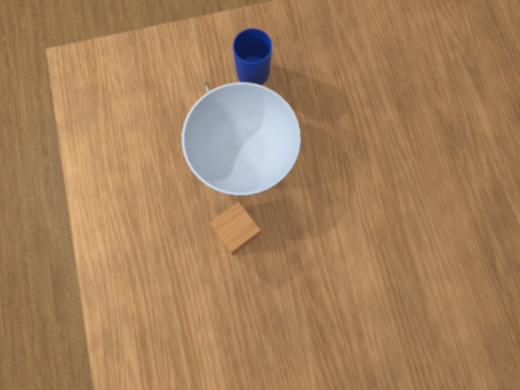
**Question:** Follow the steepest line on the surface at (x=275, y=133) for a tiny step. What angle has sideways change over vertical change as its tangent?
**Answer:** 48°

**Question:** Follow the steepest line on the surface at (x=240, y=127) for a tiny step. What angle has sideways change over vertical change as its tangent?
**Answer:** 84°

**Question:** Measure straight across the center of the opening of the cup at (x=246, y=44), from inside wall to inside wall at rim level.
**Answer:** 0.05 m

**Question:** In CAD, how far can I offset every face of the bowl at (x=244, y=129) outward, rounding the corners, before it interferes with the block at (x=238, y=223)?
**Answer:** 0.01 m

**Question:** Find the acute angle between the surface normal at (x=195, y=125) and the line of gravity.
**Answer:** 63°

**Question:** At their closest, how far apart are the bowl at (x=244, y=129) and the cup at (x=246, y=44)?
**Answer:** 0.02 m

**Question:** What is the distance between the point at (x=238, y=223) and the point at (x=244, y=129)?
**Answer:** 0.15 m

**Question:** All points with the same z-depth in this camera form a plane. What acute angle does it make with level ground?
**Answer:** 12°

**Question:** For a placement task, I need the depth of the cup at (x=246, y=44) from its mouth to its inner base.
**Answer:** 0.07 m

